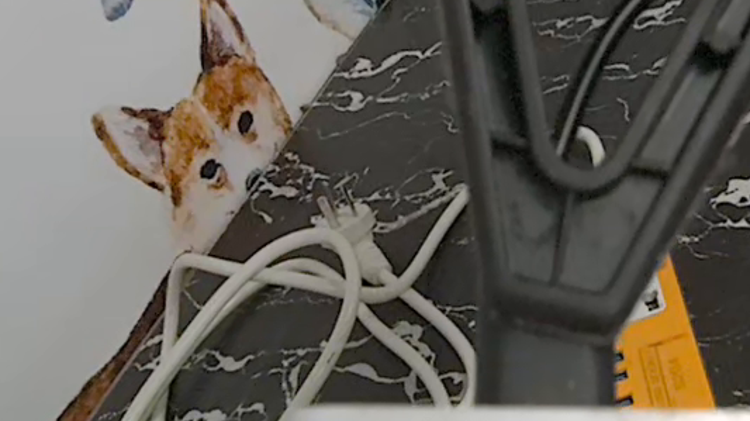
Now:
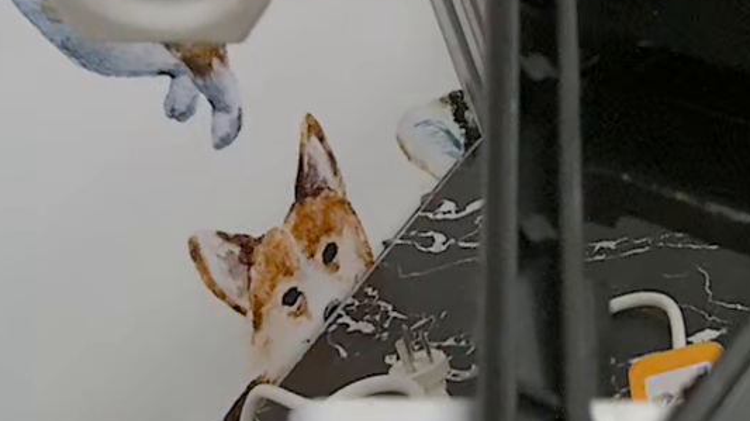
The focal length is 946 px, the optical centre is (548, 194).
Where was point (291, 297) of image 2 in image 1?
[210, 170]
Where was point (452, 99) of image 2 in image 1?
out of view
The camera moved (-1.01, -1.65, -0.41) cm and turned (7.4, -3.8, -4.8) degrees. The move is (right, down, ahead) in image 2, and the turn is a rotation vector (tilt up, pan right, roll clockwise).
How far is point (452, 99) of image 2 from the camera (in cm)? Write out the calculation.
In image 1: out of view, so can't triangulate
Depth ≈ 85.2 cm
